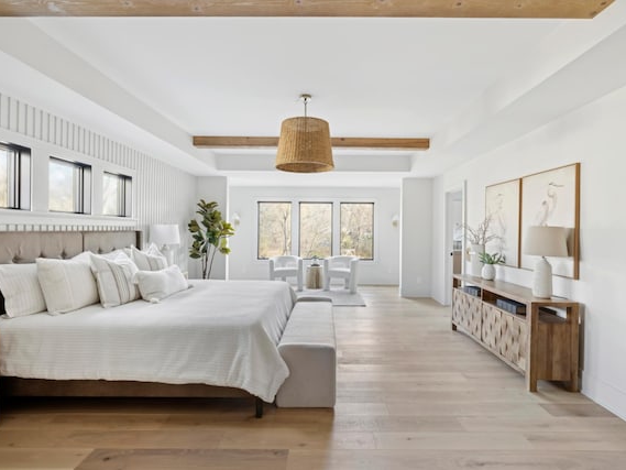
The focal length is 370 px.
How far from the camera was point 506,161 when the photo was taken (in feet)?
13.7

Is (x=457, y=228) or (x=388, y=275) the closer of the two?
(x=457, y=228)

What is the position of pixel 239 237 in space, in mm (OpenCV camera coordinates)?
(-1750, 51, 8976)

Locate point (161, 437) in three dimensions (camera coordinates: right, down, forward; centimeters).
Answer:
(-94, 126, 236)

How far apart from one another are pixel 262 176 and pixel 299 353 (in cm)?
483

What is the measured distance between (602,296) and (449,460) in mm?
1741

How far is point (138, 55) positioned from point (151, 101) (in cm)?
112

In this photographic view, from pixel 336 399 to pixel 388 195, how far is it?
6.60 m

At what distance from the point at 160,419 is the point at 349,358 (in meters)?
1.80

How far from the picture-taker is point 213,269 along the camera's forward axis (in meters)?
7.14

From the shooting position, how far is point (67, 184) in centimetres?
383

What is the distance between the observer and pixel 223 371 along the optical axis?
2.50 metres

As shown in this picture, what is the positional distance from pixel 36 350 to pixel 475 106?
4.17 m

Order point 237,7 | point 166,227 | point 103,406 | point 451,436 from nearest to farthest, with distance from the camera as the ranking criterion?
point 237,7, point 451,436, point 103,406, point 166,227

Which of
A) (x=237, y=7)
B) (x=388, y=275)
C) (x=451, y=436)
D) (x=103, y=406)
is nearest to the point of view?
(x=237, y=7)

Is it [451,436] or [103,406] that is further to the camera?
[103,406]

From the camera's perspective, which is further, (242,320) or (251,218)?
(251,218)

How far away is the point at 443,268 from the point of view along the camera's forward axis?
638 centimetres

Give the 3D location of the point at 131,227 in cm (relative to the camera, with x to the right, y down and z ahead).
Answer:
(-230, -10, 482)

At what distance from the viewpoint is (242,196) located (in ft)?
29.4

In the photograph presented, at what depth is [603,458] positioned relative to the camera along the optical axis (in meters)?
2.06

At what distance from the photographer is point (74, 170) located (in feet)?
12.9

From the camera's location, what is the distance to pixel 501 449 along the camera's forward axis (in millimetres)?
2158
